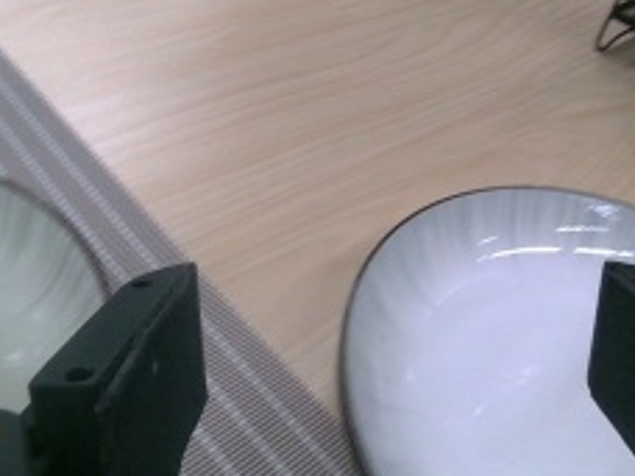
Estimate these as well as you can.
The white plate at x=527, y=391 has a depth from the camera of 20.2 cm.
The estimated depth of the point at x=449, y=210 from the camera is 22.6 cm.
The image puts the point at x=447, y=441 at a depth of 18.2 cm.
